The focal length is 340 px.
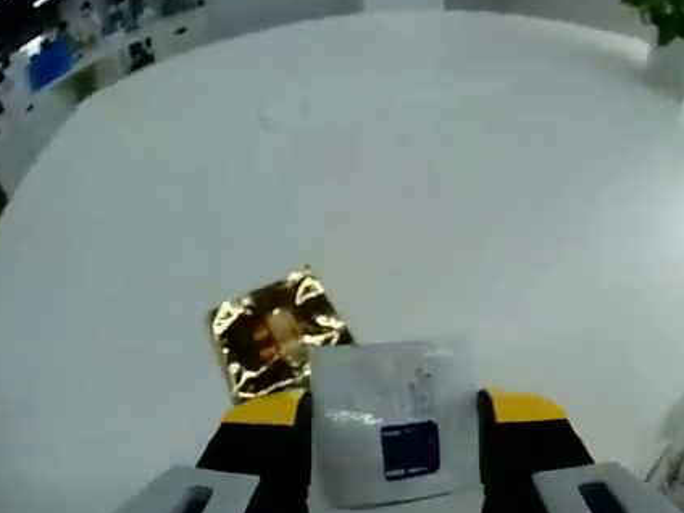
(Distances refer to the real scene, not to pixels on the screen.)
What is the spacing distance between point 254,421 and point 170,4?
10.803 ft

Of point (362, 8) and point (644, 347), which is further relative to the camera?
point (362, 8)

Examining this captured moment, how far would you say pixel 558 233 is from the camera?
181 millimetres

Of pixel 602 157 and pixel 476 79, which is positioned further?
pixel 476 79

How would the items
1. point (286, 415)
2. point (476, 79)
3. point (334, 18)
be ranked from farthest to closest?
1. point (334, 18)
2. point (476, 79)
3. point (286, 415)

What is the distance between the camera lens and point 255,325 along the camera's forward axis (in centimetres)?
16.7

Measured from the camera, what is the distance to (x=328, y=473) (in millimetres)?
111

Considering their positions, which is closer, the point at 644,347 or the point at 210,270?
the point at 644,347

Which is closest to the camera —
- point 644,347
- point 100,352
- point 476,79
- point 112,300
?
point 644,347

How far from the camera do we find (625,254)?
0.162 m

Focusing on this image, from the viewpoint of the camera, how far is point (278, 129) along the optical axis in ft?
0.981

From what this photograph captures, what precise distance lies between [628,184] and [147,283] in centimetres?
36.9

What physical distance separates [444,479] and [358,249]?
127mm

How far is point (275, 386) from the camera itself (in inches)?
5.68

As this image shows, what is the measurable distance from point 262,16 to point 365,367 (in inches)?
39.20

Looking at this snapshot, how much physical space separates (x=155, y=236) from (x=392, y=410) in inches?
7.93

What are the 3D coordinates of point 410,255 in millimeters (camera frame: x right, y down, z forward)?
(37, 0, 184)

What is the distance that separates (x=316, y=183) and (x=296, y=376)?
0.454 feet

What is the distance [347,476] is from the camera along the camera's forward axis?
108mm

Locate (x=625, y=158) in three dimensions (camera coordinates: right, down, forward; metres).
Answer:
(0.261, -0.091, 0.228)

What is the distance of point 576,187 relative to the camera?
8.13 inches

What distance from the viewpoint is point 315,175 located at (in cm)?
24.3

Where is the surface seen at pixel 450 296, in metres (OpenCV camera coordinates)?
(0.054, 0.020, 0.164)
